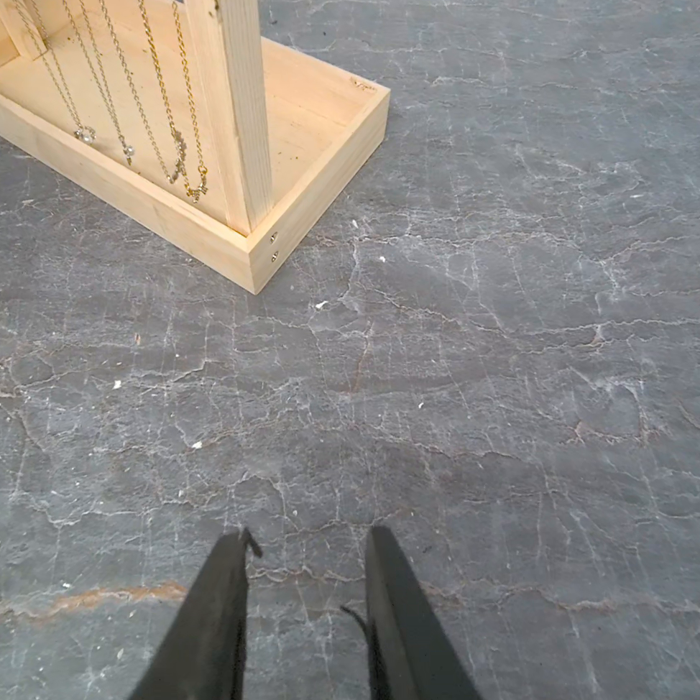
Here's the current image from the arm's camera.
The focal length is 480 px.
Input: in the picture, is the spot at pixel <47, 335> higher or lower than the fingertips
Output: higher
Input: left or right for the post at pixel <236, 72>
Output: left
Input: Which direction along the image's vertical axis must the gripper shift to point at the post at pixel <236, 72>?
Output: up
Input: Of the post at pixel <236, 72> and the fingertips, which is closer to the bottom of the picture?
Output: the fingertips
